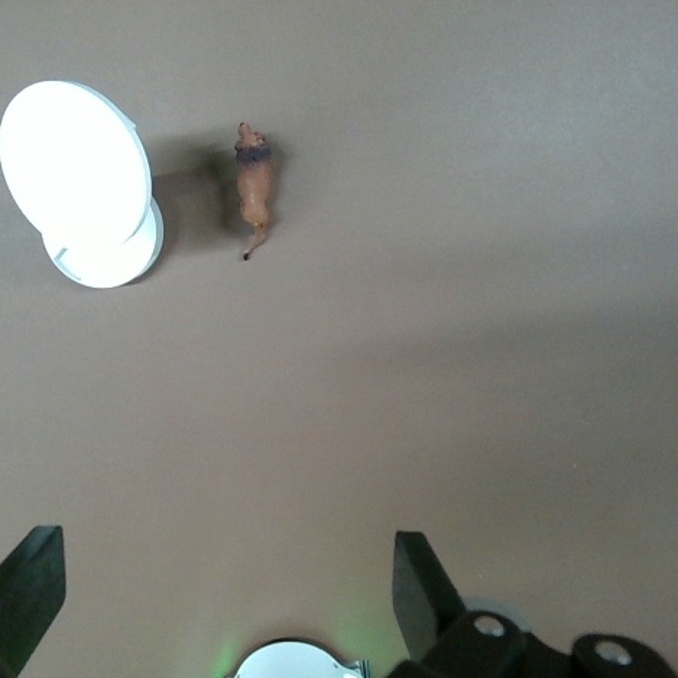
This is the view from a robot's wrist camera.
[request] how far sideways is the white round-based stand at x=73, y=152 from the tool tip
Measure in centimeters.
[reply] 11.9 cm to the left
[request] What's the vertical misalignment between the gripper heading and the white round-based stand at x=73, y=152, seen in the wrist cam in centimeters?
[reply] 17.8 cm up
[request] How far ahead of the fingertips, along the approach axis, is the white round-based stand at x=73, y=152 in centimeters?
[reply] 22.7 cm
